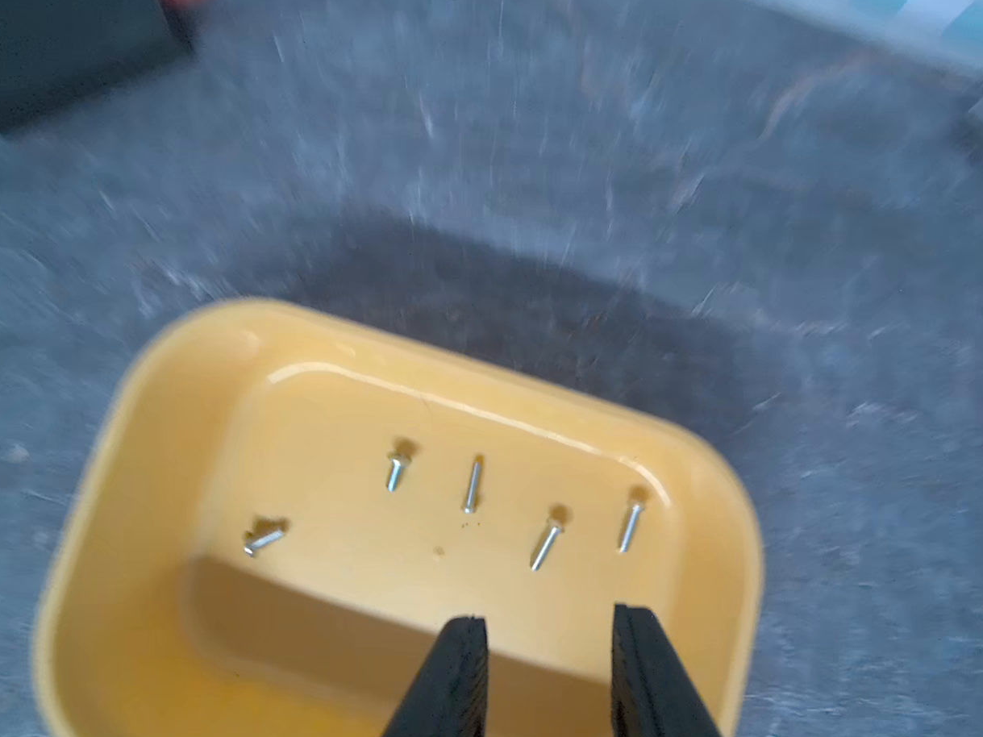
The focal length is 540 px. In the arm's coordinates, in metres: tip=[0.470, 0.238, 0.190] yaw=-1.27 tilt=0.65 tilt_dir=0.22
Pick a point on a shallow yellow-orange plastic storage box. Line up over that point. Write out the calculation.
Shallow yellow-orange plastic storage box: at (123, 551)
Going straight down, the gripper lands at: (531, 529)
Error right in the image ~ -0.165 m
Error up in the image ~ -0.004 m
Image right, in the arm's axes = (cos(yaw), sin(yaw)) = (cos(-1.27), sin(-1.27)) = (0.296, -0.955)
Image up, in the arm's axes = (-sin(yaw), cos(yaw)) = (0.955, 0.296)
Move = error right * image right + error up * image up = -0.165 * (0.296, -0.955) + (-0.004) * (0.955, 0.296) = (-0.053, 0.156) m
New position = tip + move = (0.470, 0.238) + (-0.053, 0.156) = (0.417, 0.394) m
Distance to move = sqrt((-0.053)**2 + 0.156**2) = 0.165 m
Lined up to begin with (within 0.02 m)? 0.165 >= 0.02, so no
